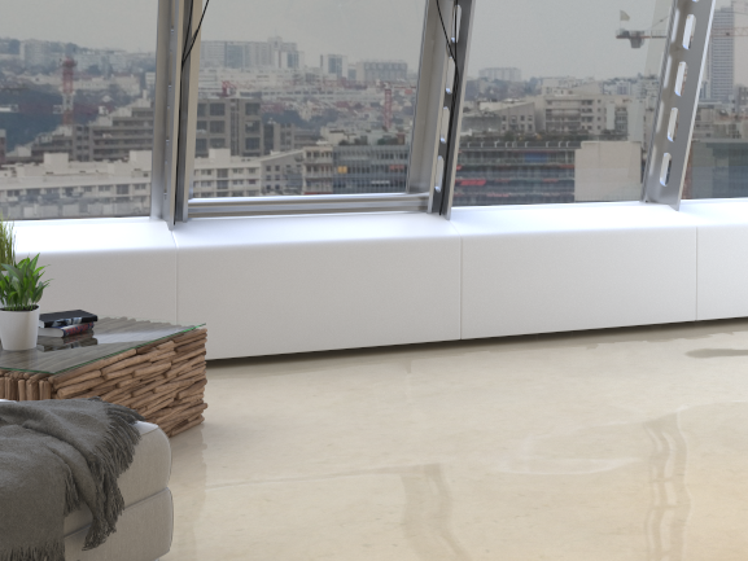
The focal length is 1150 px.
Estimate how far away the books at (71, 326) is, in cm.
468.8
